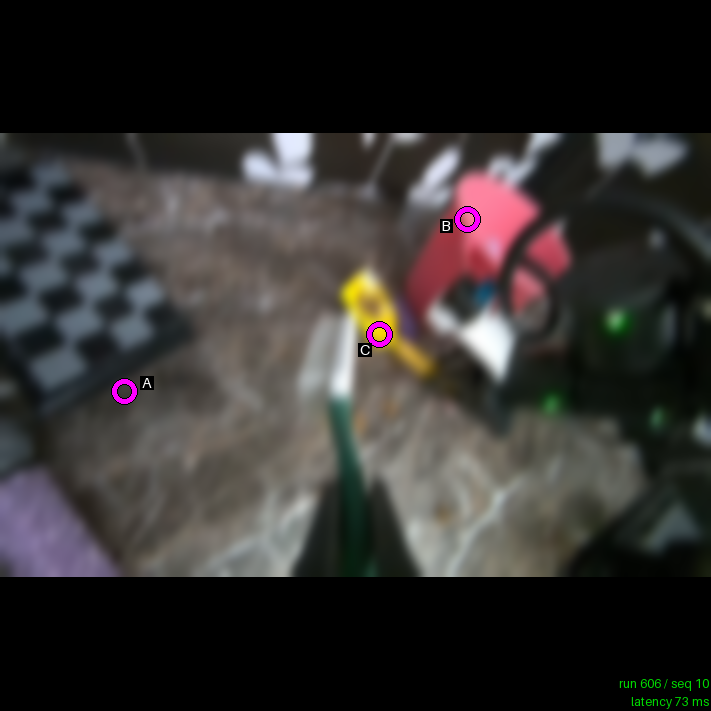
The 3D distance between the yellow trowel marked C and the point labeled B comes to 17 cm.
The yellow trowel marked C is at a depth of 33 cm.
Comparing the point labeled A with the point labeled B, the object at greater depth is the point labeled B.
